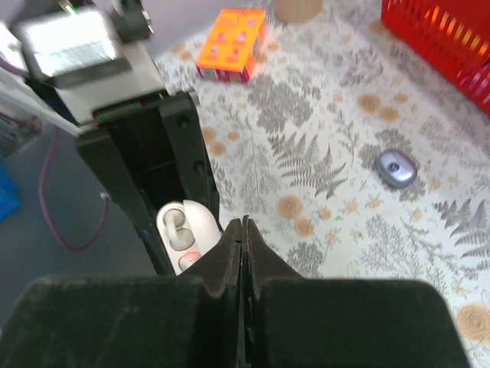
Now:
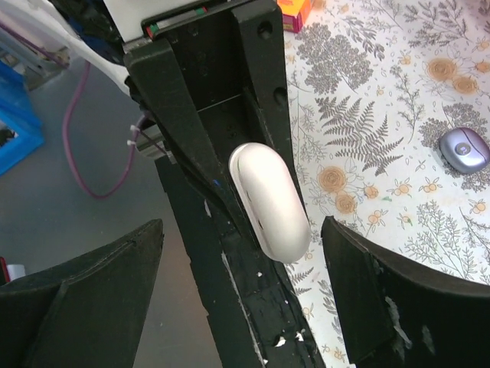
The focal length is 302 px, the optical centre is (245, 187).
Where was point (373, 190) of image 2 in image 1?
[326, 212]
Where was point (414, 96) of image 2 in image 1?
[350, 127]
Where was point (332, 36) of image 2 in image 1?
[275, 84]
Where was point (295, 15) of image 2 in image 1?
[241, 71]
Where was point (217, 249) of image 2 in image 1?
hidden
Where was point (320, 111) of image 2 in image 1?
[272, 148]
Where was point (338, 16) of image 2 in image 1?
[279, 67]
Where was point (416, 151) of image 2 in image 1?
[357, 173]
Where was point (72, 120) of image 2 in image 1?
[47, 180]
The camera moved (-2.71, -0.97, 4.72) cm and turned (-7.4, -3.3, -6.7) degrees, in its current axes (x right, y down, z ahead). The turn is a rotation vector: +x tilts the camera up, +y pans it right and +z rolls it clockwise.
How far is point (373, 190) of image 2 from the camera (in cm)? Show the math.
Match in image 1: (326, 212)
Lens distortion: small
Without the rotation = (326, 212) rotated by (7.4, 3.3, 6.7) degrees = (343, 184)
Disparity in x = 343 - 373 = -30 px
Pixels from centre = 343 - 245 = 98 px
Depth = (focal length * move right - pixels from centre * move ahead) / disparity = (302 * (-2.71) - 98 * 4.72) / (-30) = (-818.42 - 462.56) / (-30) = -1280.98 / (-30) = 42.7 cm
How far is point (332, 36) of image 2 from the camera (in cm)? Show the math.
Match in image 1: (275, 84)
Lens distortion: small
Without the rotation = (275, 84) rotated by (7.4, 3.3, 6.7) degrees = (310, 43)
Disparity in x = 310 - 332 = -22 px
Pixels from centre = 310 - 245 = 65 px
Depth = (focal length * move right - pixels from centre * move ahead) / disparity = (302 * (-2.71) - 65 * 4.72) / (-22) = (-818.42 - 306.8) / (-22) = -1125.22 / (-22) = 51.1 cm
